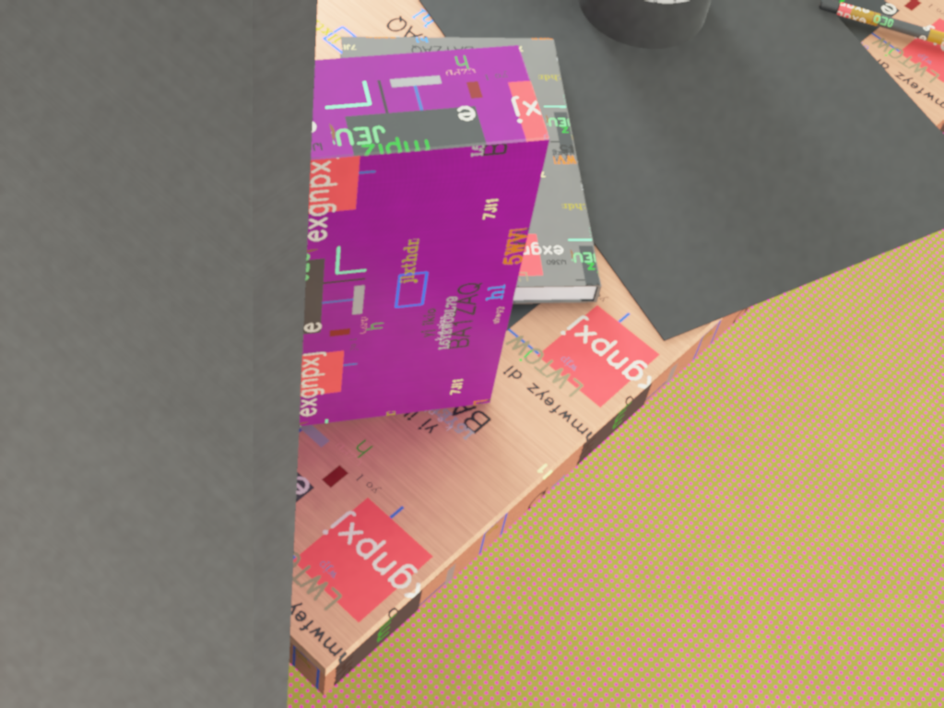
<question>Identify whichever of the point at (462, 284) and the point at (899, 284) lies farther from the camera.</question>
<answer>The point at (899, 284)</answer>
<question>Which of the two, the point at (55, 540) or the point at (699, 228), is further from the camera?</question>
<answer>The point at (699, 228)</answer>
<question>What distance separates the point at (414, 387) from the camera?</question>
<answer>Roughly 811 millimeters</answer>
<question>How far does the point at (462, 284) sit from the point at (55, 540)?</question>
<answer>Roughly 229 millimeters</answer>
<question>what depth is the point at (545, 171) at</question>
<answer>Roughly 920 millimeters</answer>
